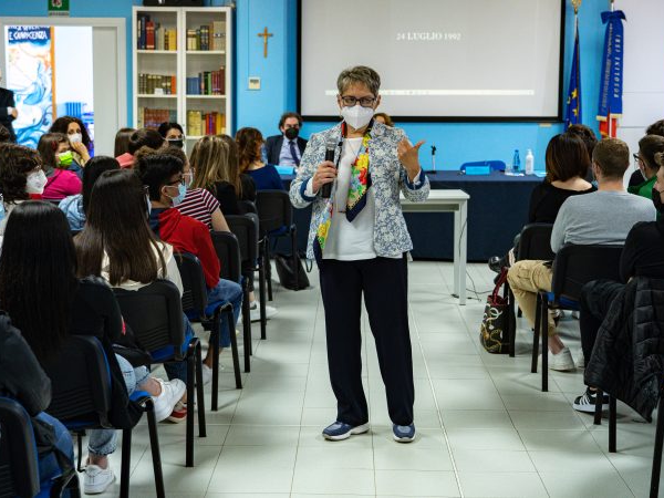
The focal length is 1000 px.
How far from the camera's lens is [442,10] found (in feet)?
33.0

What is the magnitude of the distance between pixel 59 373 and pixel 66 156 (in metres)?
3.64

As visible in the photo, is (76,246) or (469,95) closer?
(76,246)

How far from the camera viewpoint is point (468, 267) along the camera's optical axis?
334 inches

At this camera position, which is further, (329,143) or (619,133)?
(619,133)

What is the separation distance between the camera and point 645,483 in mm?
3760

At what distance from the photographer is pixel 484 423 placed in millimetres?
4472

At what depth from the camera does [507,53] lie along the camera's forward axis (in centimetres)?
1006

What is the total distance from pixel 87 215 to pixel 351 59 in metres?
6.94

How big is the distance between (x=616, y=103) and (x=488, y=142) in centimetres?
131

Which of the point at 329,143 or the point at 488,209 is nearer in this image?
the point at 329,143

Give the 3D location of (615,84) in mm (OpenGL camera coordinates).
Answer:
(2778, 1609, -9840)

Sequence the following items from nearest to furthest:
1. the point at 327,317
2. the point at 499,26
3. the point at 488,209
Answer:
the point at 327,317, the point at 488,209, the point at 499,26

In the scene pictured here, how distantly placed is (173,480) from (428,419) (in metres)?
1.30

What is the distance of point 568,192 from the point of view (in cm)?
532

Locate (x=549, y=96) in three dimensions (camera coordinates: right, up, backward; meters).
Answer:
(2.20, 1.54, -10.15)

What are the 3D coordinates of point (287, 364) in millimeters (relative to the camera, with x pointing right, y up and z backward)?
(-244, -630, -5425)

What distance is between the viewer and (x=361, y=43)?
10128 millimetres

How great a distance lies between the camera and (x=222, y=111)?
10.7m

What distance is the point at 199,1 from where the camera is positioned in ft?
33.8

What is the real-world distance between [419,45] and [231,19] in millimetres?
1979

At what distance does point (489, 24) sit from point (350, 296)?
261 inches

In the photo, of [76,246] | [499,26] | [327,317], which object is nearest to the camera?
[76,246]
